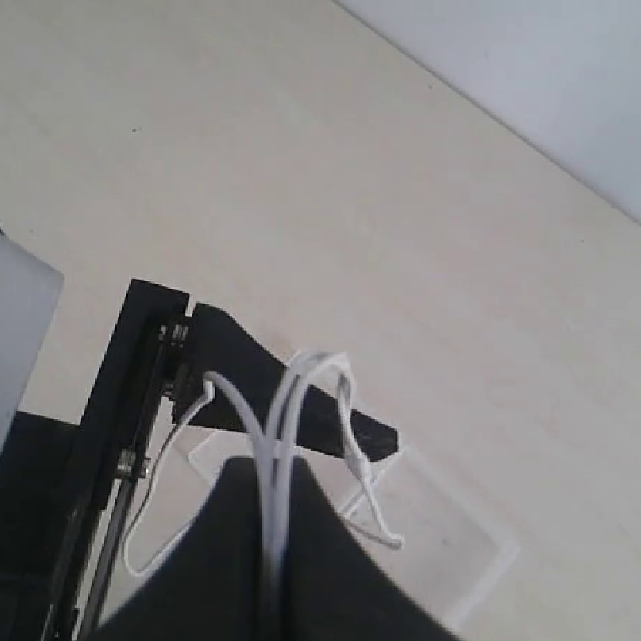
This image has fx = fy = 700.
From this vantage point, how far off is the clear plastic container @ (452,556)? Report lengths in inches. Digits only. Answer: 17.2
